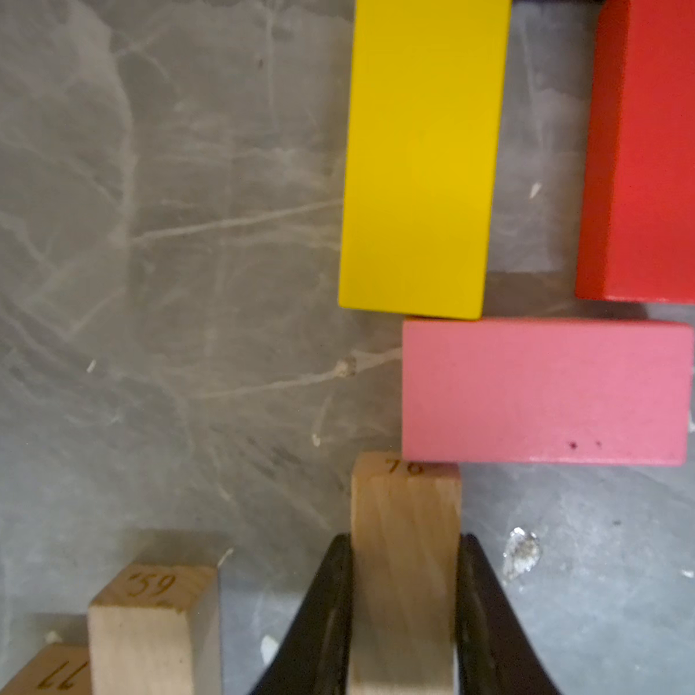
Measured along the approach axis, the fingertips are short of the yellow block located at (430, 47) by 3 cm.
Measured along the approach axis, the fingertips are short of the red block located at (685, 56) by 3 cm.
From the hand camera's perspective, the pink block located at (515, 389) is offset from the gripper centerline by 4 cm up.
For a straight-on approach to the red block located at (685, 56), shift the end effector 6 cm to the right and 10 cm up.
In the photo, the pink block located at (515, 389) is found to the right of the gripper.
